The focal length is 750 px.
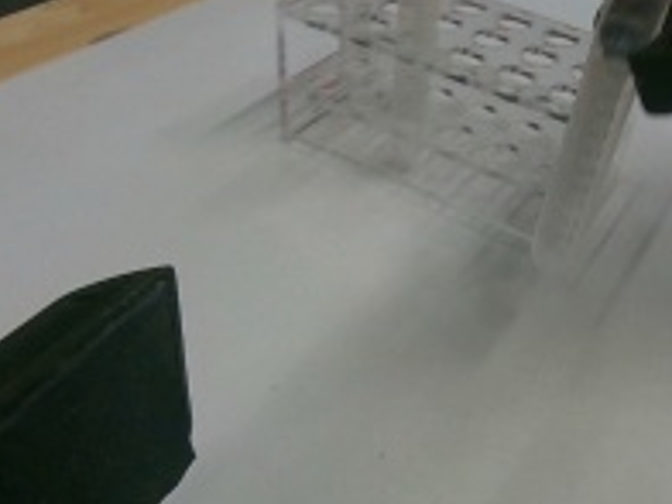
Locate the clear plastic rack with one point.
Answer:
(498,101)

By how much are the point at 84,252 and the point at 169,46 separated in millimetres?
181

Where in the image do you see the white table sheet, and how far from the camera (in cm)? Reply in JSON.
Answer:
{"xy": [310, 426], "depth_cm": 25.8}

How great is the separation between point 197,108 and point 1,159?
9.4cm

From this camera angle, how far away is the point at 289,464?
0.811ft

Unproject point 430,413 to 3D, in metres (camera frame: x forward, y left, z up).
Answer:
(0.261, -0.034, -0.057)

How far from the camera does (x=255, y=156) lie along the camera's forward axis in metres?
0.38

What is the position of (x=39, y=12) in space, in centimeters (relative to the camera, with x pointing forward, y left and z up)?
(52.9, 18.9, 15.6)

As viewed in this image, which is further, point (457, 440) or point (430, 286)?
point (430, 286)

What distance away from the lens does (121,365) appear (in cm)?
8.0

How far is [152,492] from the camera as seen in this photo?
8.5cm

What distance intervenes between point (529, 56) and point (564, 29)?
0.110 ft

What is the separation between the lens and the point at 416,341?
0.29m

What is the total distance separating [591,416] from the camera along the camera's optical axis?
25.8 cm

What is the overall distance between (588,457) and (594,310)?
0.07m

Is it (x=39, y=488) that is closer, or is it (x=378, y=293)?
(x=39, y=488)

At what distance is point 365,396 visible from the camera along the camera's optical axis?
0.876 feet

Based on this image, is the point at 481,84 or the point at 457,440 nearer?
the point at 457,440

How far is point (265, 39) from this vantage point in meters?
0.47
